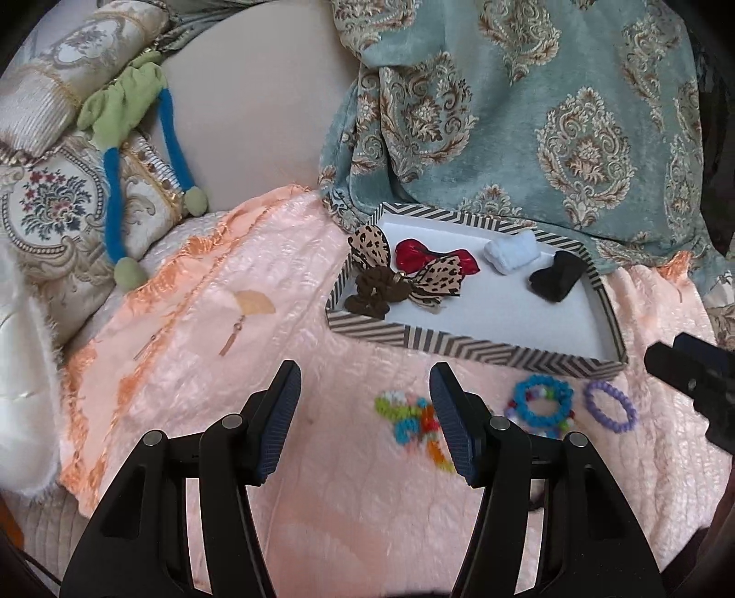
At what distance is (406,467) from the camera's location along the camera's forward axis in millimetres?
188

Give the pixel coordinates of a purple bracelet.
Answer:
(611, 405)

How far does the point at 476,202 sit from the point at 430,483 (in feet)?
1.339

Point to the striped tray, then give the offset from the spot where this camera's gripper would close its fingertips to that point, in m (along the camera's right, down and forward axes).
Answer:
(460,342), offset (0.086, 0.001, 0.110)

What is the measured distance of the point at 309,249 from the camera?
0.404m

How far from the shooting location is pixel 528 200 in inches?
15.27

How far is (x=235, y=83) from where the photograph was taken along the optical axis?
424 mm

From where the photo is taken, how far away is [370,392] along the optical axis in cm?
24.0

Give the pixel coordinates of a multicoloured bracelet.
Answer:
(409, 421)

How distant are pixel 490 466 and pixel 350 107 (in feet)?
1.607

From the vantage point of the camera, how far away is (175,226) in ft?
1.881

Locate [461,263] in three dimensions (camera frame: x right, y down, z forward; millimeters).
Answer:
(125, -49, 344)

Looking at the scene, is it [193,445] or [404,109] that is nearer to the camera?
[193,445]

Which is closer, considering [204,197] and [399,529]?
[399,529]

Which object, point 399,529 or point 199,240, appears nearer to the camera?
point 399,529

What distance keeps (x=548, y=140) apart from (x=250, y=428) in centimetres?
52.8

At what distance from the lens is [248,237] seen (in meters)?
0.415

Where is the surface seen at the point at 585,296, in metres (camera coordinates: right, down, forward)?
(0.310, -0.007, 0.307)

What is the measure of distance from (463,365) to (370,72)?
44.7cm

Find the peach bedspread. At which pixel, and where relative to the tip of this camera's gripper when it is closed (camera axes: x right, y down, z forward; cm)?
(239, 321), offset (-14.8, -1.1, 18.4)

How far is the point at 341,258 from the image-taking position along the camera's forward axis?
0.391 metres
